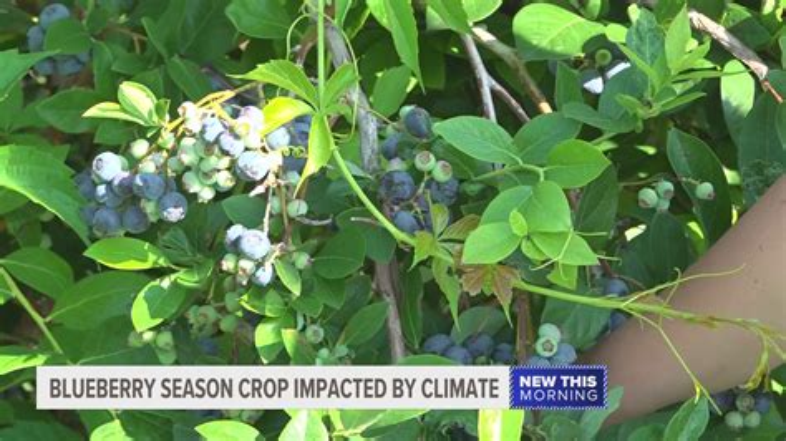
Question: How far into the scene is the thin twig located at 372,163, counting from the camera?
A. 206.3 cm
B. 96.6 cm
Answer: B

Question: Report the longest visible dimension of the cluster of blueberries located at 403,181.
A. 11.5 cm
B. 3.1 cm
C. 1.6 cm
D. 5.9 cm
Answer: D

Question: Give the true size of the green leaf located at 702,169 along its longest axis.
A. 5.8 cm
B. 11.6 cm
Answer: A

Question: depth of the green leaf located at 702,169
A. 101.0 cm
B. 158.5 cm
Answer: A

